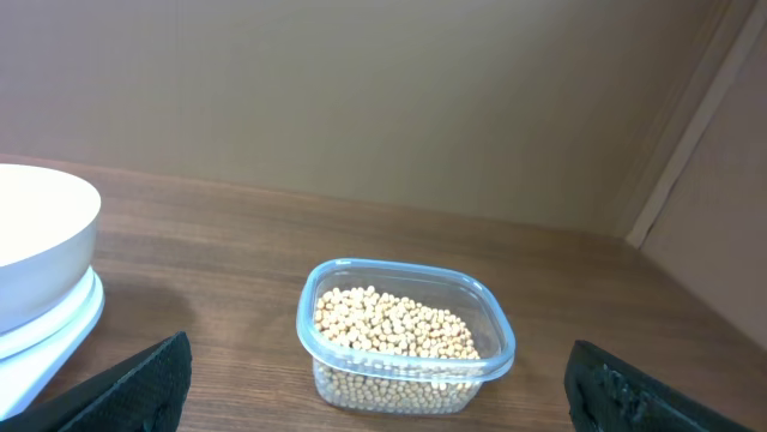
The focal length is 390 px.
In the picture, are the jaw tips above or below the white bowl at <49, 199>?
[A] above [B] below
B
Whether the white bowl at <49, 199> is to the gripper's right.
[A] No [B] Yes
A
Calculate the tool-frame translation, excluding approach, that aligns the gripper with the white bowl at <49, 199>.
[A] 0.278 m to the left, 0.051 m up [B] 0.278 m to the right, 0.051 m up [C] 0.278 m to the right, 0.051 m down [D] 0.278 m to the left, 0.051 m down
D
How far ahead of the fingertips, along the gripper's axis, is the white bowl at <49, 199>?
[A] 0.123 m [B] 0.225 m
B
